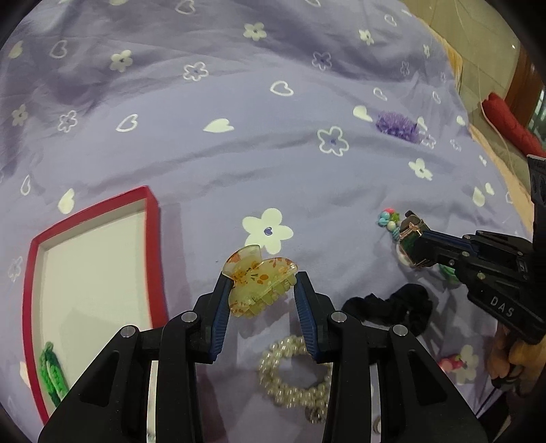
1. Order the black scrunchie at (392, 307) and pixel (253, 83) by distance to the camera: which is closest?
black scrunchie at (392, 307)
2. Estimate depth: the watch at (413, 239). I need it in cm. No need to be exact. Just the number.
15
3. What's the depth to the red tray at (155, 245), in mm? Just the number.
160
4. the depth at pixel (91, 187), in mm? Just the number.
206
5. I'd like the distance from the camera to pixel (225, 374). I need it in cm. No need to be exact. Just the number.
12
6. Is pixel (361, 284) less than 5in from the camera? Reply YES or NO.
NO
